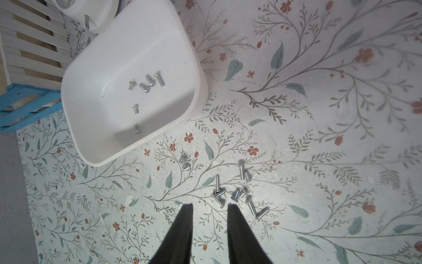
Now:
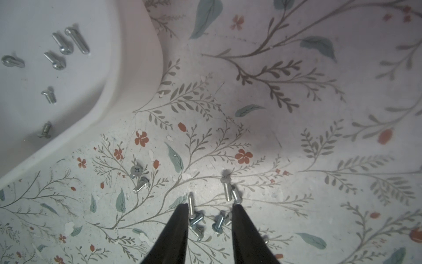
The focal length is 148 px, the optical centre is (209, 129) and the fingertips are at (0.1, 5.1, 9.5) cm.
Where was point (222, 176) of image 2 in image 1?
[238, 163]
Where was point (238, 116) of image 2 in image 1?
[250, 125]
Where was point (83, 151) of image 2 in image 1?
[149, 145]
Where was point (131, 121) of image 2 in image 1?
[183, 126]
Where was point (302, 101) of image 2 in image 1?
[288, 118]
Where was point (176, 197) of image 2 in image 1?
[207, 178]
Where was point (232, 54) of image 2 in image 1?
[247, 90]
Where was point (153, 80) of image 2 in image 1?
[202, 103]
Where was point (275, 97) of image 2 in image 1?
[272, 115]
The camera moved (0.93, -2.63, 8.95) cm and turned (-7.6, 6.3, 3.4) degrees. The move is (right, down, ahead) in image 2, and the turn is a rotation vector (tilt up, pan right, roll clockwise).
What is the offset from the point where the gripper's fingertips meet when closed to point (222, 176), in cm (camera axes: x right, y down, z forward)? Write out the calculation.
In image 1: (238, 163)
Lens distortion: small
Without the rotation = (238, 163) rotated by (7.6, -6.3, -3.4) degrees = (222, 141)
Shift in y = 141 - 176 = -35 px
Pixels from centre = 141 - 129 = 12 px
Depth = (focal length · move down - pixels from centre · move ahead) / shift = (148 · (-2.63) - 12 · 8.95) / (-35) = (-389.24 - 107.4) / (-35) = -496.64 / (-35) = 14.2 cm
Right of the camera ≈ 1.3 cm
Down from the camera ≈ 4.2 cm
Offset = (right, down, depth) - fingertips = (1.3, 4.2, 14.2) - (0.1, 5.1, 9.5) = (1.2, -0.9, 4.7) cm
Is that point where the fingertips would close? no
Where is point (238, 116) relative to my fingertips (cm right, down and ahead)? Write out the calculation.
In image 1: (250, 125)
Lens distortion: small
Without the rotation = (250, 125) rotated by (7.6, -6.3, -3.4) degrees = (232, 104)
Shift in y = 104 - 116 = -12 px
Pixels from centre = 104 - 129 = -25 px
Depth = (focal length · move down - pixels from centre · move ahead) / shift = (148 · (-2.63) - (-25) · 8.95) / (-12) = (-389.24 - (-223.75)) / (-12) = -165.49 / (-12) = 13.8 cm
Right of the camera = (x - centre x) · depth / focal length = (238 - 209) · 13.8 / 148 = 2.7 cm
Down from the camera = (y - centre y) · depth / focal length = (116 - 129) · 13.8 / 148 = -1.2 cm
Offset = (right, down, depth) - fingertips = (2.7, -1.2, 13.8) - (0.1, 5.1, 9.5) = (2.6, -6.3, 4.3) cm
Is that point where the fingertips would close? no
